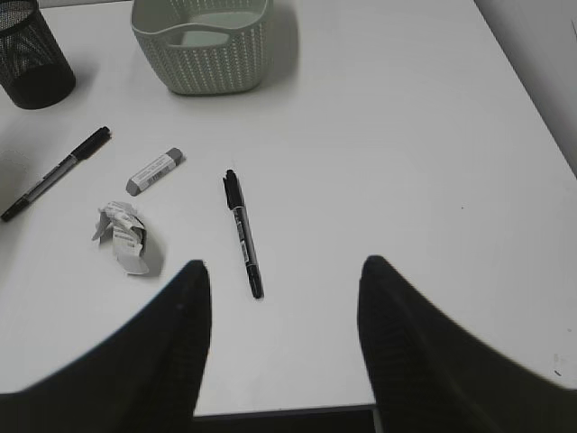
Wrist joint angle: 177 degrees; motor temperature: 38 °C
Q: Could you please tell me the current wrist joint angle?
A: The wrist joint angle is 177 degrees.
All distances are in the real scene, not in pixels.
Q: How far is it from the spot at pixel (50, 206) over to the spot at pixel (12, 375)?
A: 163 mm
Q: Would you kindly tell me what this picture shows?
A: A white tabletop holds two dark pens, a small grey-and-white stick-shaped item, a crumpled piece of paper, a pale grey-green basket and a black mesh cup, with two dark gripper fingers in the foreground.
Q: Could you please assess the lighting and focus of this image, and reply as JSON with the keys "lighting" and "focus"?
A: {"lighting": "bright", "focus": "mostly sharp, with the dark gripper fingers in the foreground blurred"}
